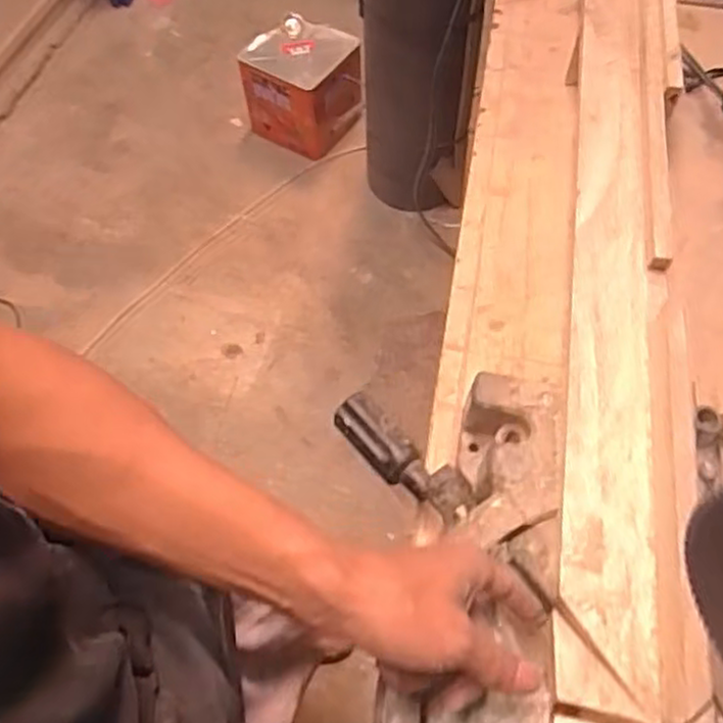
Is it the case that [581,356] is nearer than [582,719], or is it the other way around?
[582,719]

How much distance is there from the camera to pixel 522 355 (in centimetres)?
70.6

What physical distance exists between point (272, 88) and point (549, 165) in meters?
1.03

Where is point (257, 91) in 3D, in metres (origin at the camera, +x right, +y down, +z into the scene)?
(-0.244, -0.645, 1.660)

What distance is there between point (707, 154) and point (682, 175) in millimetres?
50

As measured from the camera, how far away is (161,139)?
6.014ft

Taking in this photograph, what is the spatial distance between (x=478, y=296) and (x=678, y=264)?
0.680ft

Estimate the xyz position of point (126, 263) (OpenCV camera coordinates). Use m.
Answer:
(-0.528, -0.236, 1.682)

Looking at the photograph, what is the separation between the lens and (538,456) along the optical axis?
584 mm

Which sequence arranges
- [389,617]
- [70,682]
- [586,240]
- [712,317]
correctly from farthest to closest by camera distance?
[712,317] > [586,240] > [389,617] > [70,682]

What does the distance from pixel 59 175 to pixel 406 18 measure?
0.95 m

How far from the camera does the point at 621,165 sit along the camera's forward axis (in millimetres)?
677

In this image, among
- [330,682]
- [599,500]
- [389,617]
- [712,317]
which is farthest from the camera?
[330,682]

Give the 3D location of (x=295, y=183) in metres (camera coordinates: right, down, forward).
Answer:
(-0.160, -0.449, 1.770)

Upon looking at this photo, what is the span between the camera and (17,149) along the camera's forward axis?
1797 millimetres

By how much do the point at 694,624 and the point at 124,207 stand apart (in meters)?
1.57

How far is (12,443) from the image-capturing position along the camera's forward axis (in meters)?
0.39

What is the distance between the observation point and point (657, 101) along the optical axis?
2.272 feet

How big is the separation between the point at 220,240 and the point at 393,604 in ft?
4.53

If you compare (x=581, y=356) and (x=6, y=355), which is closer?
(x=6, y=355)

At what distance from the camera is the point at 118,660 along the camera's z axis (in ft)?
1.36

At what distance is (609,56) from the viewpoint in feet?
2.43

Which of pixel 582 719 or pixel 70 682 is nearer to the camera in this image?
pixel 70 682
